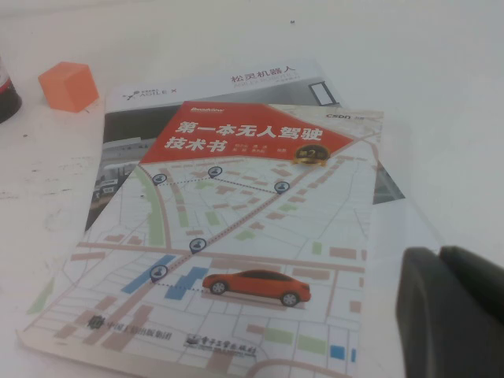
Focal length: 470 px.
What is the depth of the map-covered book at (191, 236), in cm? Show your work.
True size ≈ 17.7 cm
Edges: (91, 227), (367, 254)
Apparent size = √((367 - 91)² + (254 - 227)²) = 277 px
Distance = focal length · true size / apparent size = 470 · 17.7 / 277 = 30.0 cm
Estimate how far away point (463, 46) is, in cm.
50.4
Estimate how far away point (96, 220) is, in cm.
32.1
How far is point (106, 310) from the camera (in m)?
0.264
